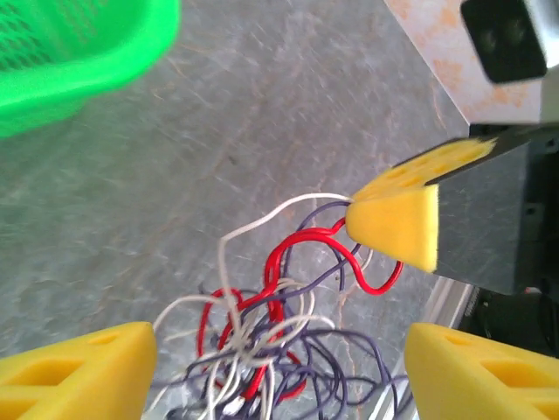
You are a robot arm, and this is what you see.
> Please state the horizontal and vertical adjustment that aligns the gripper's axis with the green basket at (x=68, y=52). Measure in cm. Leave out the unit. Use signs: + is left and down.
(+13.8, -6.8)
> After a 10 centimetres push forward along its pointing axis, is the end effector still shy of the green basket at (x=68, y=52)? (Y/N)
Y
